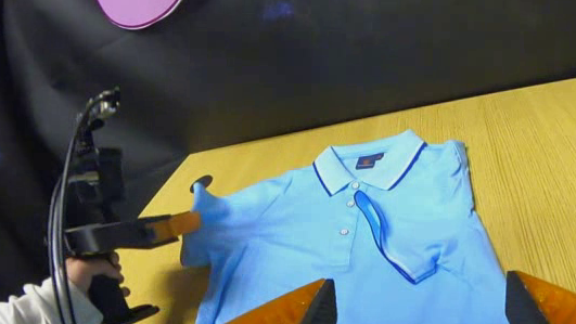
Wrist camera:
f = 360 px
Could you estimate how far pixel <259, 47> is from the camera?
It's 55.3 cm away.

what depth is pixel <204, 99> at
Its depth is about 66.0 cm.

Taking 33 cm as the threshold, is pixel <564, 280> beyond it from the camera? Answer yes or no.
no

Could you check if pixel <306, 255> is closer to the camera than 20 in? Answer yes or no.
yes

